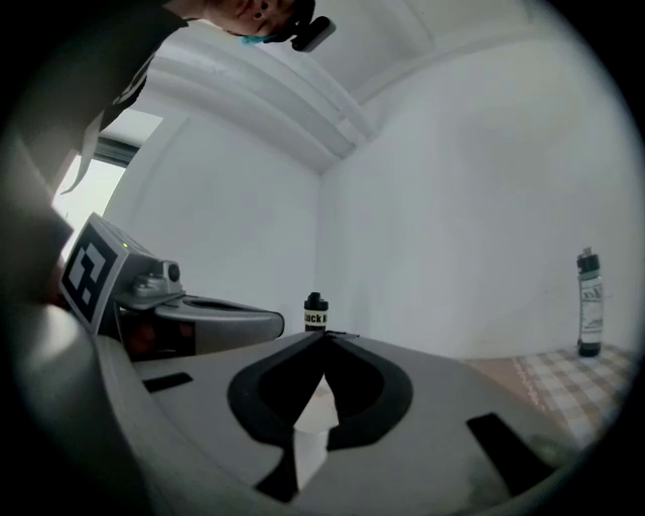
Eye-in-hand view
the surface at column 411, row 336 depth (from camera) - 0.447 metres
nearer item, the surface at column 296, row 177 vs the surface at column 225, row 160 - the surface at column 225, row 160
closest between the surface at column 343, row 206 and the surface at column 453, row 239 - the surface at column 453, row 239
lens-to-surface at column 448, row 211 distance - 0.428 metres
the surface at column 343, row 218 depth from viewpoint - 0.824 metres
